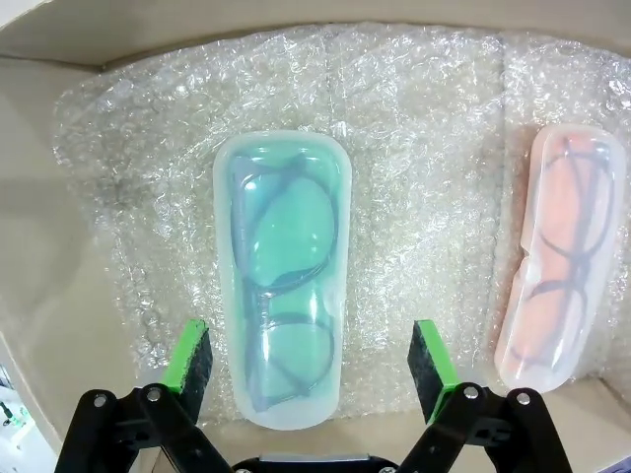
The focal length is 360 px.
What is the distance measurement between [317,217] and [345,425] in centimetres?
14.6

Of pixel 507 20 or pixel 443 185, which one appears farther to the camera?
pixel 443 185

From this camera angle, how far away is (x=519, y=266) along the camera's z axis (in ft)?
0.588

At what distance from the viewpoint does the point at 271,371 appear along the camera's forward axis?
0.607 feet

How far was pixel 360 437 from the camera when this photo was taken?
0.209m

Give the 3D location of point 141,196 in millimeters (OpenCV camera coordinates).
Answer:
(-91, -24, 169)

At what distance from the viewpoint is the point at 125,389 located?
6.94 inches

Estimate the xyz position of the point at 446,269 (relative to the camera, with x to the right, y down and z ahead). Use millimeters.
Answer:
(70, 14, 184)

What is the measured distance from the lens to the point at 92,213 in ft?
0.524

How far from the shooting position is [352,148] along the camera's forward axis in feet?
0.533

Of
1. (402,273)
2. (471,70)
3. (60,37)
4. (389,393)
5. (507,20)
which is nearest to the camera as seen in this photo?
(60,37)

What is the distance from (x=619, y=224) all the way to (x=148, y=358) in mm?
312

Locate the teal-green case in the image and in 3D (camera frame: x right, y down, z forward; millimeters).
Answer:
(283,282), at (-16, 19, 168)

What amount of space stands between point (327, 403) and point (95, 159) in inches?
7.62

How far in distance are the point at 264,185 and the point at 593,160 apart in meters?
0.175

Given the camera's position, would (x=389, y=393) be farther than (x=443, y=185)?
Yes

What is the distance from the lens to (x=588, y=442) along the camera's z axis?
16.3 centimetres

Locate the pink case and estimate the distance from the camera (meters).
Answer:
(556,262), 0.167 meters

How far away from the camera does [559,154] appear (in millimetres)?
152
